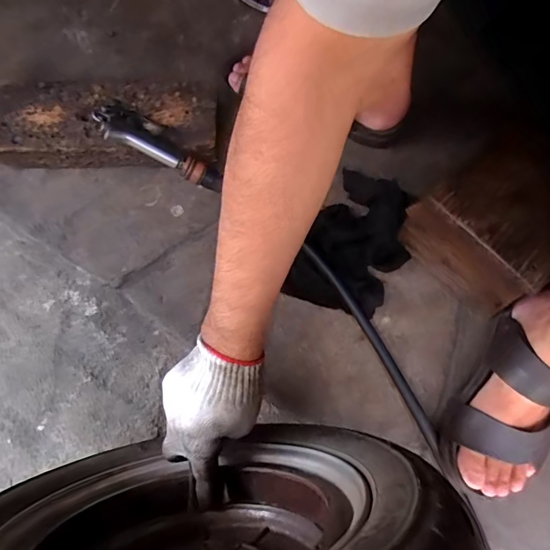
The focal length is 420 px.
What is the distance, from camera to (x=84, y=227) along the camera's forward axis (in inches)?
21.08

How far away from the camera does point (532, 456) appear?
486 mm

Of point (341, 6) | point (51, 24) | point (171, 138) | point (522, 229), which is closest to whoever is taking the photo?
point (341, 6)

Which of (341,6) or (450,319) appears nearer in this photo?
(341,6)

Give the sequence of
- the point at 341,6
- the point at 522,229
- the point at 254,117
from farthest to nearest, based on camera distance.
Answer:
the point at 522,229 > the point at 254,117 > the point at 341,6

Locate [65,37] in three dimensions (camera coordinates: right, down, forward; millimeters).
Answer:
(-320, -361, 611)

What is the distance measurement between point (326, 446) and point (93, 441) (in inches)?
11.71

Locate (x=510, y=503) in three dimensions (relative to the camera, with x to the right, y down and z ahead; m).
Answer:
(0.267, 0.260, 0.508)

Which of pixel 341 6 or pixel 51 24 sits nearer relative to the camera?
pixel 341 6

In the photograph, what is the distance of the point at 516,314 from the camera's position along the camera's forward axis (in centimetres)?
51.8

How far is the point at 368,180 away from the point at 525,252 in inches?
7.47

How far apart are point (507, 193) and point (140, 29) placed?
1.880 feet

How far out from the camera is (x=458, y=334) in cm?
55.2

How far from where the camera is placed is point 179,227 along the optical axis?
0.550 metres

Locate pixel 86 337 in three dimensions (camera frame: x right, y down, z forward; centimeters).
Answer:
(-24.1, 8.0, 52.6)

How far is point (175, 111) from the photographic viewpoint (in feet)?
1.753

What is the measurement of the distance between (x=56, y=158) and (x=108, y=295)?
0.627ft

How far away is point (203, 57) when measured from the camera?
2.066 feet

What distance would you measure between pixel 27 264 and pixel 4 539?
13.56 inches

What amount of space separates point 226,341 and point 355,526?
0.160 metres

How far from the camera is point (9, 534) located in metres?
0.306

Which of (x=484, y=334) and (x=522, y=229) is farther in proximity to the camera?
(x=484, y=334)

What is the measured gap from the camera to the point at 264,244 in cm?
30.9
